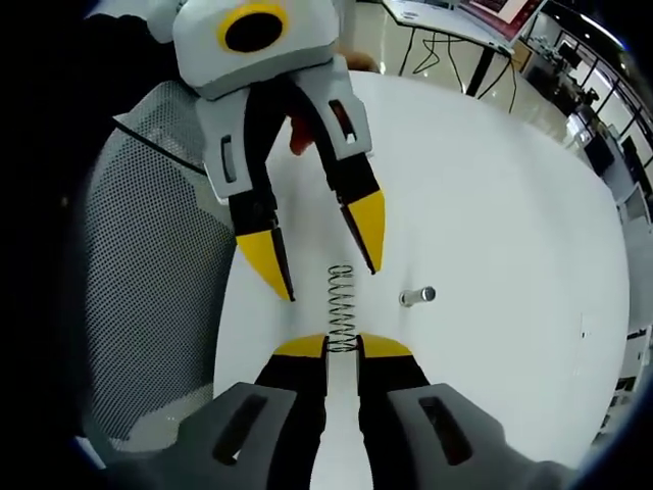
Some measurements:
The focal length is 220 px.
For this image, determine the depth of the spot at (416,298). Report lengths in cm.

~15.9 cm.

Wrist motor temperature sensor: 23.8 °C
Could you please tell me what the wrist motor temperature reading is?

23.8 °C

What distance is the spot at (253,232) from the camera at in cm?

~10.8 cm.

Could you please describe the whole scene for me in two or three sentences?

A white table fills much of the view, with a coiled spring held by the gripper at the bottom and a second gripper reaching in from above. A small shiny metal cylinder stands or lies on the table to the right of the spring. A grey mesh surface is on the left, and an office-like room with desks and a laptop is visible in the background.

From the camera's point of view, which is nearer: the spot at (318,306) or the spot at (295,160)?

The spot at (318,306).

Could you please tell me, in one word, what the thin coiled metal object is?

Spring

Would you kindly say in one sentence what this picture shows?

Two grippers with yellow-tipped fingers are over a white table, with one of them holding the end of a metal spring near a small metal cylinder.

